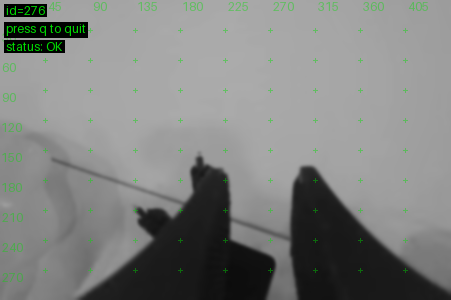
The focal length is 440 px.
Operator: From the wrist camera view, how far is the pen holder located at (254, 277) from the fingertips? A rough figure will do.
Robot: About 18 centimetres from the pen holder located at (254, 277).
